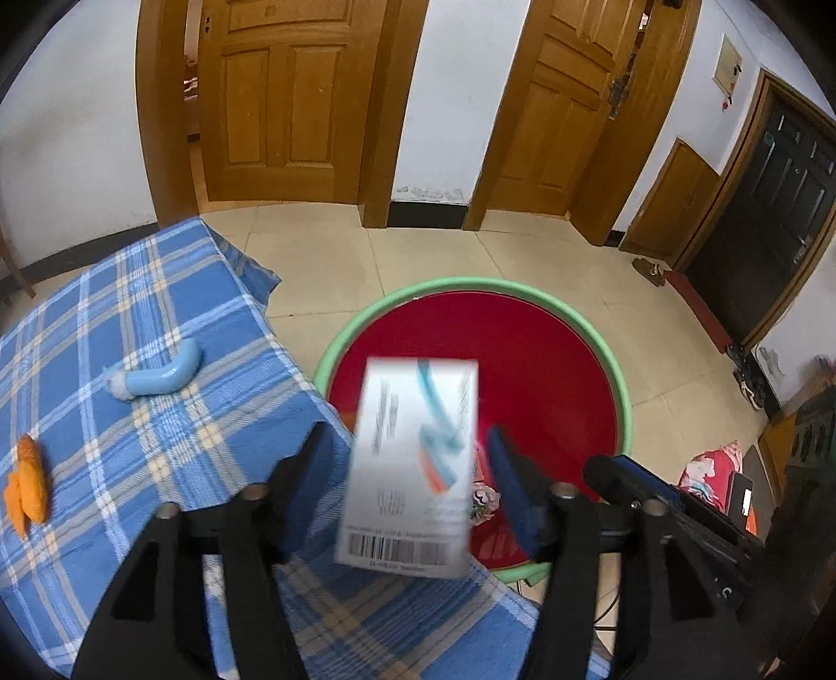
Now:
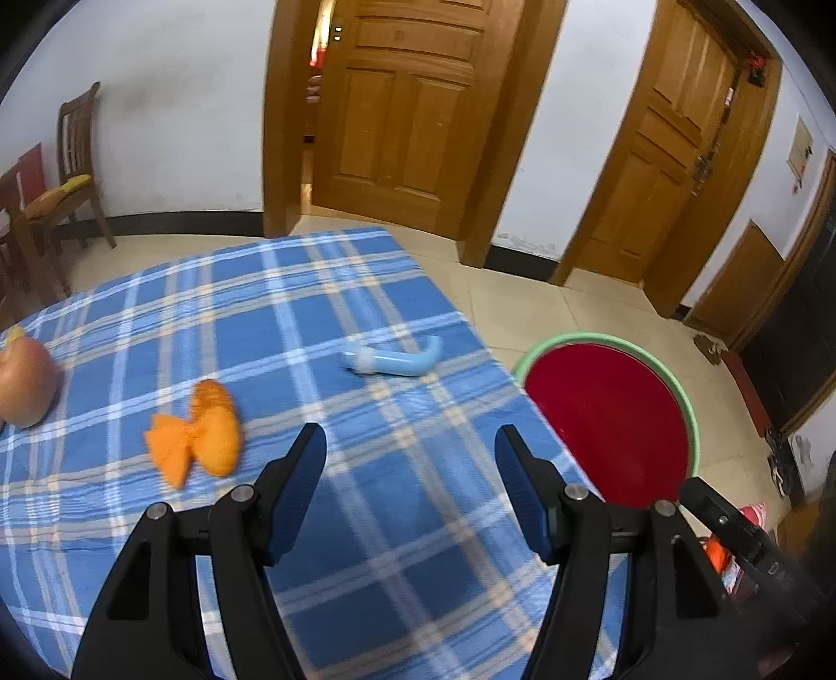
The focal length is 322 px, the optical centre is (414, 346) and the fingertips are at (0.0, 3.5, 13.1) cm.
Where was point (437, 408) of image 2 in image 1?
[192, 428]
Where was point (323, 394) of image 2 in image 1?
[99, 429]
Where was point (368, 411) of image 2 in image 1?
[130, 442]
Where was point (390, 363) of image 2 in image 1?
[142, 384]
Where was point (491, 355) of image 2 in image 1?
[271, 343]
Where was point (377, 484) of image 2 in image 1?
[133, 525]
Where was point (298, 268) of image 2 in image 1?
[103, 292]
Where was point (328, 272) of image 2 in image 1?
[126, 288]
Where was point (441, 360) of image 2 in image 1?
[204, 364]
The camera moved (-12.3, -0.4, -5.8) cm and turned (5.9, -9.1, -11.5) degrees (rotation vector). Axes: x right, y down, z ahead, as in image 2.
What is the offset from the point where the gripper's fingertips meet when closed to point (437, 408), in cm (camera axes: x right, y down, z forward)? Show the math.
Same point in image 1: (192, 428)
Lens distortion: too large to triangulate
Depth by eye ≈ 21.5 cm
Right of the camera = (x − centre x) × depth ÷ focal length = (437 − 414) × 21.5 ÷ 322 = 1.5 cm
Down from the camera = (y − centre y) × depth ÷ focal length = (408 − 346) × 21.5 ÷ 322 = 4.1 cm
Offset = (right, down, depth) − fingertips = (1.5, 4.1, 21.5) − (0.0, 3.5, 13.1) = (1.5, 0.6, 8.4) cm
Between the fingers? no
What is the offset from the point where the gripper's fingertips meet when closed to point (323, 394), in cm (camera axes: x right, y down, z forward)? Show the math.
Same point in image 1: (99, 429)
Lens distortion: too large to triangulate
Depth by eye ≈ 20.5 cm
Right of the camera ≈ -6.0 cm
Down from the camera ≈ 3.2 cm
Offset = (right, down, depth) − fingertips = (-6.0, 3.2, 20.5) − (0.0, 3.5, 13.1) = (-6.0, -0.3, 7.4) cm
Between the fingers? no
